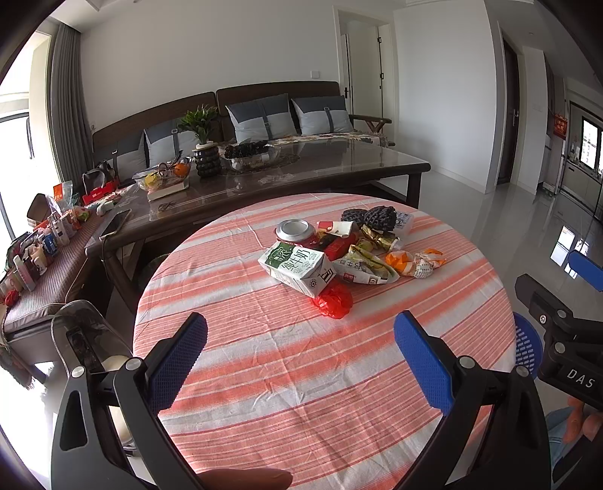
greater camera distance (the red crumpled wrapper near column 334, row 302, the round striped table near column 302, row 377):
the red crumpled wrapper
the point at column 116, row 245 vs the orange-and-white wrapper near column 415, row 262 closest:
the orange-and-white wrapper near column 415, row 262
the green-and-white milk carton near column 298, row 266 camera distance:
29.3 cm
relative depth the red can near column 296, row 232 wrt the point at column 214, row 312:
6.3 cm
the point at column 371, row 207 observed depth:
56.5 cm
